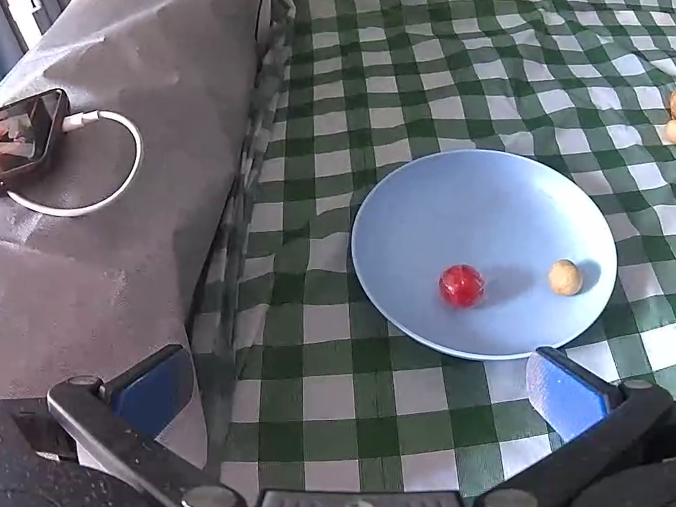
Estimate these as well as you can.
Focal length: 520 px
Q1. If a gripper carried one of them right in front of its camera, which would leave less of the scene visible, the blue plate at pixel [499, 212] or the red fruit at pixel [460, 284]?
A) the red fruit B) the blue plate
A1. B)

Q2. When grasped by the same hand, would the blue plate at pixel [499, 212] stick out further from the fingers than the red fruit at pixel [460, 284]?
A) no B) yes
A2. B)

